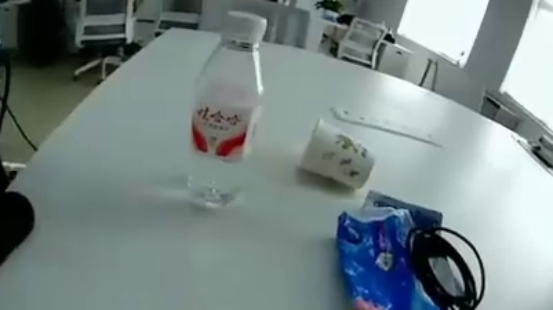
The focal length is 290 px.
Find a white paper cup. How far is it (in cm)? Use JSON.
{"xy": [334, 155], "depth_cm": 31.6}
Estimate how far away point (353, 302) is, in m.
0.201
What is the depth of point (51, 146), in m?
0.281
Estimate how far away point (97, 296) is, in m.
0.174
